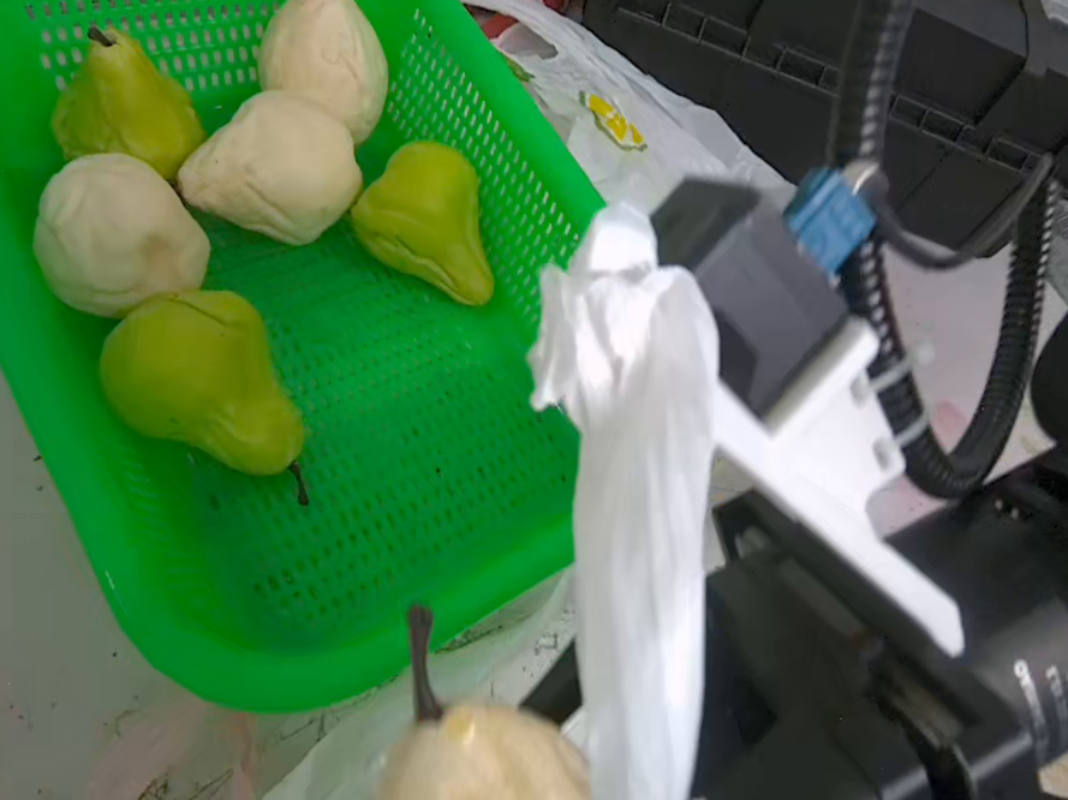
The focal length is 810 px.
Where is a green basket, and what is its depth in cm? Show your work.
Pixel: (262, 593)
Edges: (7, 379), (551, 127)
Span in the image = √((551 - 7)² + (379 - 127)²) = 600 px
Actual span ≈ 26.6 cm
Distance = focal length · actual span / span in the image = 810 · 26.6 / 600 = 35.9 cm
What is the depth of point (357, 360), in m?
0.439
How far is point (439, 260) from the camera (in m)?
0.452
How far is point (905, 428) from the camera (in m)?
0.161
